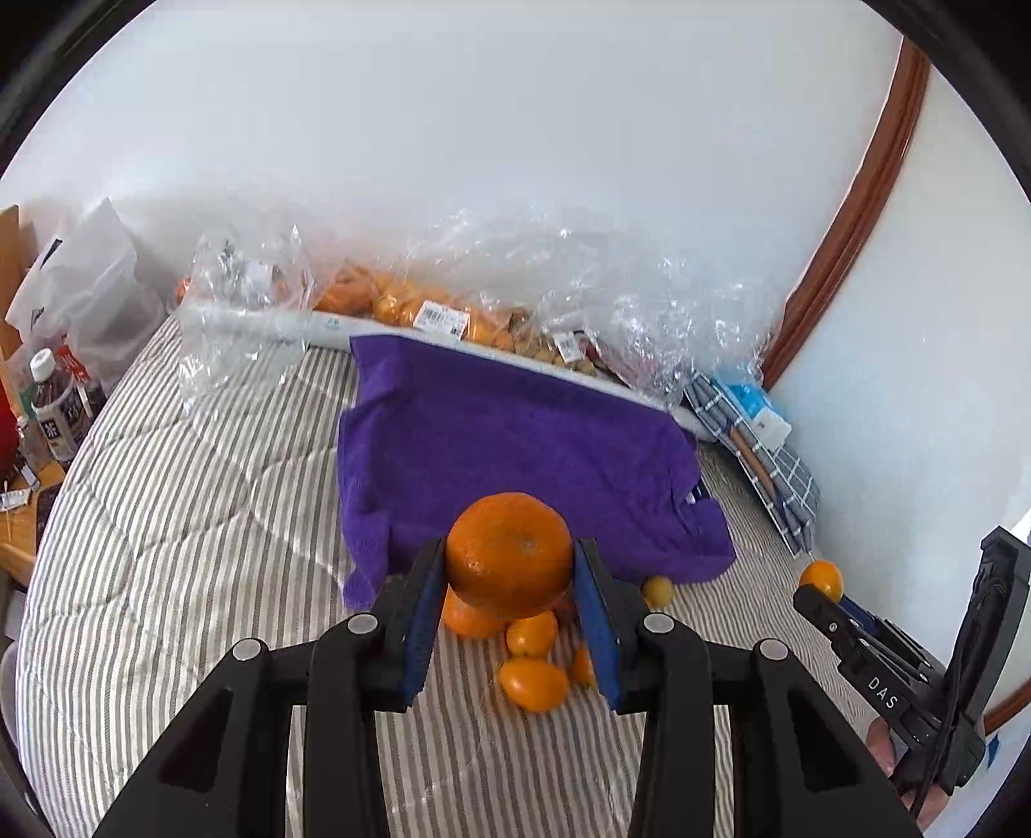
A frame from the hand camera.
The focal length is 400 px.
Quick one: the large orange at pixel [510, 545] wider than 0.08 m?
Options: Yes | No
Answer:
No
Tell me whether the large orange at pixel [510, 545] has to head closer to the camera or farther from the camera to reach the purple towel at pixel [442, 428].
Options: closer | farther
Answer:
farther
